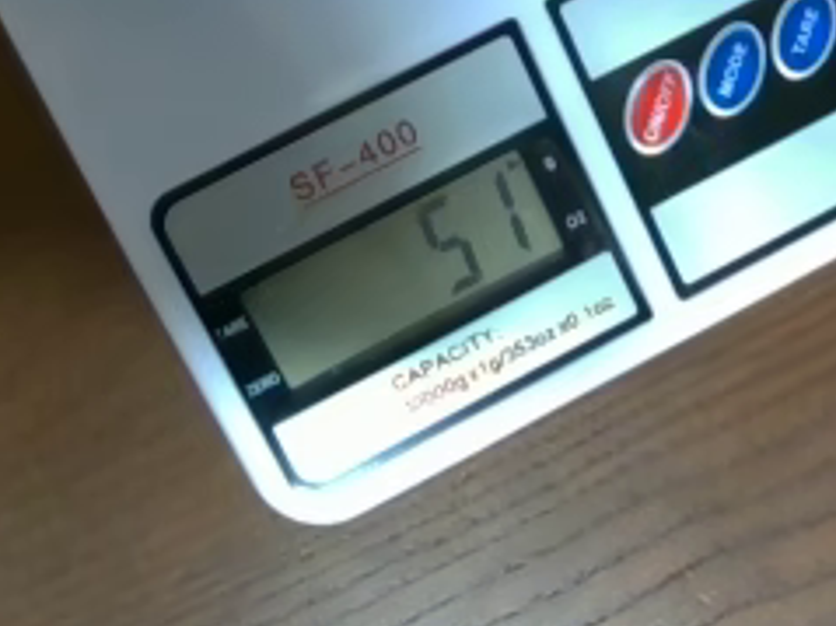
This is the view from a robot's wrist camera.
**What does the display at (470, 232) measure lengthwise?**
End to end, the display at (470, 232) spans about 2.0 inches.

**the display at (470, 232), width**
A gripper closing on the display at (470, 232) needs an opening of about 0.7 inches.

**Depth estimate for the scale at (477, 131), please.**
Measured from the camera, the scale at (477, 131) is 7.4 inches away.

